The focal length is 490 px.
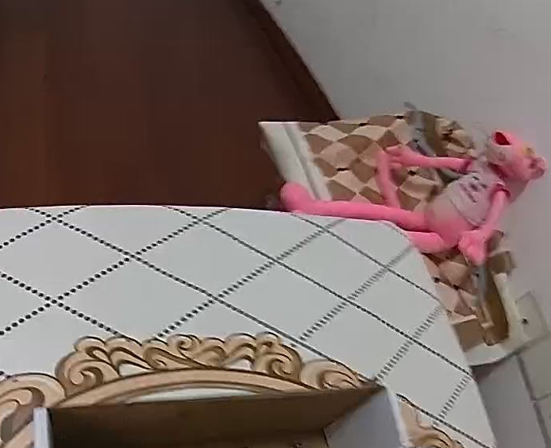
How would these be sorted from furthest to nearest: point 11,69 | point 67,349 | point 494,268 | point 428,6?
point 11,69 → point 428,6 → point 494,268 → point 67,349

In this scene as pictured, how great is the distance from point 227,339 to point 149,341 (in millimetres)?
51

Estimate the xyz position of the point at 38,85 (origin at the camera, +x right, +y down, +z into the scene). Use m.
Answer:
(-0.573, -0.387, 1.110)

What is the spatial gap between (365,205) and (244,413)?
0.621 meters

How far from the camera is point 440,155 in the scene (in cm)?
90.8

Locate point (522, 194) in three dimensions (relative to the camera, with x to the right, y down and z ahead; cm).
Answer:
(43.8, -7.9, 79.5)

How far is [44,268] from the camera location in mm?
289

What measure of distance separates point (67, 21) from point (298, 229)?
4.409 feet

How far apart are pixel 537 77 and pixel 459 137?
20.7 cm

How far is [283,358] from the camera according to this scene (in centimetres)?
31.5

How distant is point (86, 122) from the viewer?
1.073 m

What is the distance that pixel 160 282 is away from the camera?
31.6cm

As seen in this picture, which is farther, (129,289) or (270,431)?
(129,289)

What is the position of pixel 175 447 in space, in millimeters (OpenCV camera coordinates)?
(-54, 121, 241)

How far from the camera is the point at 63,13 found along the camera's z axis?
1.396 m

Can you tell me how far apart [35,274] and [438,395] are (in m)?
0.307

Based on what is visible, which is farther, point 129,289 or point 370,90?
point 370,90

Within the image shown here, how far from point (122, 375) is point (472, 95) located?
2.866ft

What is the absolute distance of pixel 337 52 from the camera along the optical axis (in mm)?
1312

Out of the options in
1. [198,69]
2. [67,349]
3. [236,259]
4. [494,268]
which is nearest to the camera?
[67,349]

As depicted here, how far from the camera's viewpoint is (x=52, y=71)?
1163 millimetres

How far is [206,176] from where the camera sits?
3.601ft

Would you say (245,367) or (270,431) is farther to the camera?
(245,367)
